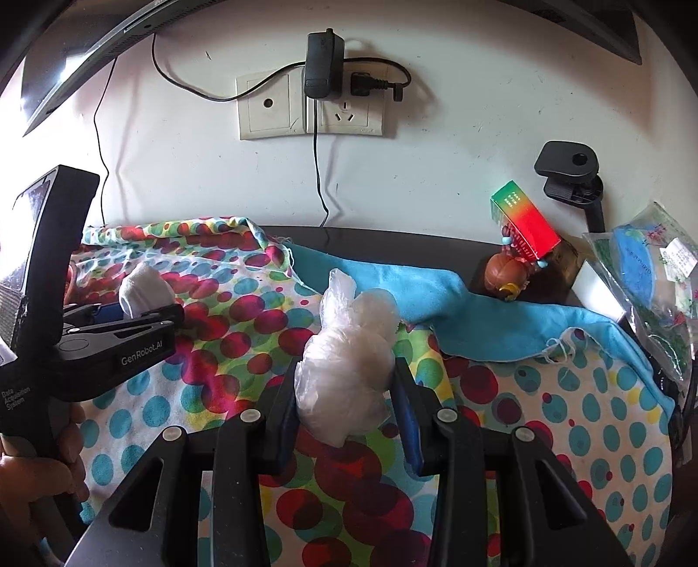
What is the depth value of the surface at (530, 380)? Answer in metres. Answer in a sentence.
Measured from the camera, the surface at (530, 380) is 0.158 m away.
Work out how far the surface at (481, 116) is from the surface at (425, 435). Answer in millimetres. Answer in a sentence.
distance from the surface at (481, 116) to the surface at (425, 435) is roughly 317 mm
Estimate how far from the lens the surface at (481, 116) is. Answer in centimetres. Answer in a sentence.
Measured from the camera, the surface at (481, 116) is 22.5 cm away.
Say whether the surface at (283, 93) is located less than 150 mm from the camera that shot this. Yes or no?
No
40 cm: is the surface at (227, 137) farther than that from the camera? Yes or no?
No
